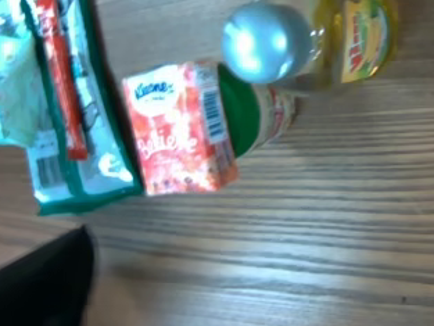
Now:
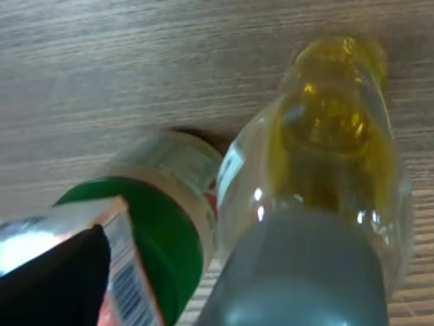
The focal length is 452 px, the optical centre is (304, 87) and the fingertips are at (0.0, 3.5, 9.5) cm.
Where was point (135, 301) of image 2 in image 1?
[215, 114]
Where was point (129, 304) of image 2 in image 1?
[211, 113]
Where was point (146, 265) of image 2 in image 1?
[223, 101]
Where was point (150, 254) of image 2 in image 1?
[227, 96]
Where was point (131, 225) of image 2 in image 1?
[217, 74]
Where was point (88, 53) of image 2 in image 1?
[210, 7]
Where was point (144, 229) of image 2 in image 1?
[226, 83]
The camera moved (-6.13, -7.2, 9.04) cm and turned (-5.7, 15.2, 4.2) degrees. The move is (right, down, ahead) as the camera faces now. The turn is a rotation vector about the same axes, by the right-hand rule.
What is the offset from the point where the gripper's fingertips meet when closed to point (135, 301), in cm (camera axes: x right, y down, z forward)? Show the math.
In image 1: (215, 114)
Lens distortion: small
Corrected for the turn = (215, 114) rotated by (5.7, -15.2, -4.2) degrees = (81, 81)
Disparity in y = 81 - 301 = -220 px
Pixels from centre = 81 - 87 = -6 px
Depth = (focal length · move down - pixels from centre · move ahead) / disparity = (452 · (-7.2) - (-6) · 9.04) / (-220) = (-3254.4 - (-54.24)) / (-220) = -3200.16 / (-220) = 14.5 cm
Right of the camera = (x - centre x) · depth / focal length = (135 - 304) · 14.5 / 452 = -5.4 cm
Down from the camera = (y - centre y) · depth / focal length = (301 - 87) · 14.5 / 452 = 6.9 cm
From the fingertips = (right, down, depth) - fingertips = (-5.4, 6.9, 14.5) - (0.0, 3.5, 9.5) = (-5.4, 3.4, 5.0) cm
Between the fingers? no
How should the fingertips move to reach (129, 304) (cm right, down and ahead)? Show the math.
In image 1: (211, 113)
Lens distortion: small
Corrected for the turn = (211, 113) rotated by (5.7, -15.2, -4.2) degrees = (76, 80)
Disparity in y = 80 - 304 = -224 px
Pixels from centre = 80 - 87 = -7 px
Depth = (focal length · move down - pixels from centre · move ahead) / disparity = (452 · (-7.2) - (-7) · 9.04) / (-224) = (-3254.4 - (-63.28)) / (-224) = -3191.12 / (-224) = 14.2 cm
Right of the camera = (x - centre x) · depth / focal length = (129 - 304) · 14.2 / 452 = -5.5 cm
Down from the camera = (y - centre y) · depth / focal length = (304 - 87) · 14.2 / 452 = 6.8 cm
From the fingertips = (right, down, depth) - fingertips = (-5.5, 6.8, 14.2) - (0.0, 3.5, 9.5) = (-5.5, 3.3, 4.7) cm
Between the fingers? no
